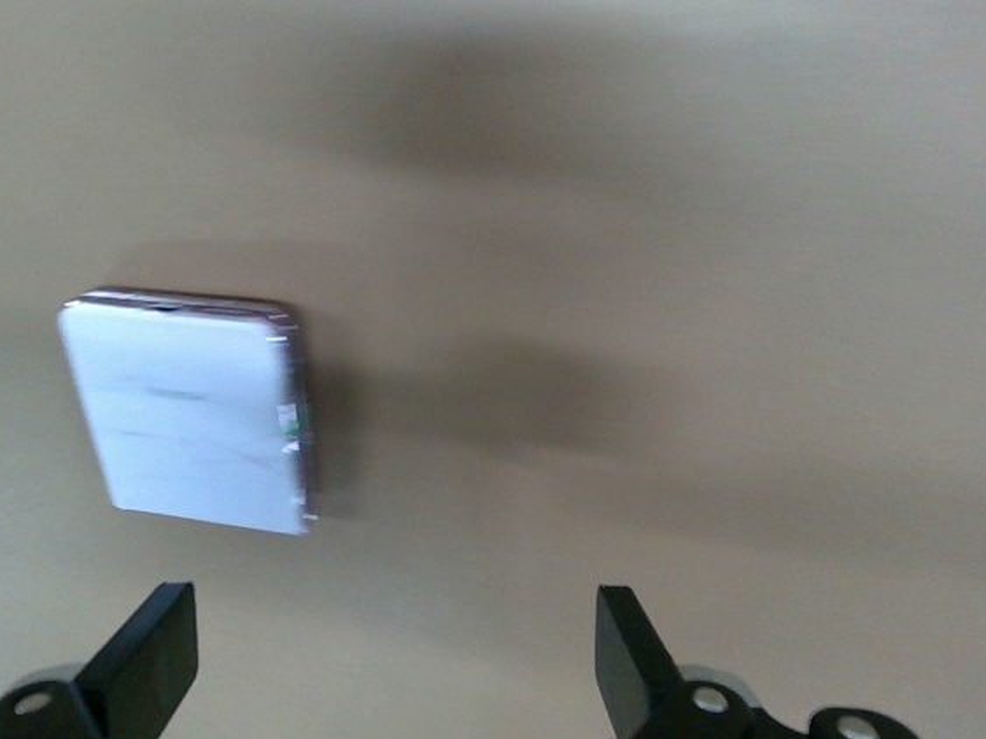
Does the TCP fall short of the phone near (191, 380) after 0.04 m along its heading? Return JSON.

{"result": true}

To point directly at the phone near (191, 380), which way does the arm need to shift in the wrist camera view, upward or downward? Return JSON.

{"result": "up"}

Need the left-right offset of the phone near (191, 380) wrt the fingertips. Measure in m. Return JSON. Count right as positive.

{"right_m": -0.067}

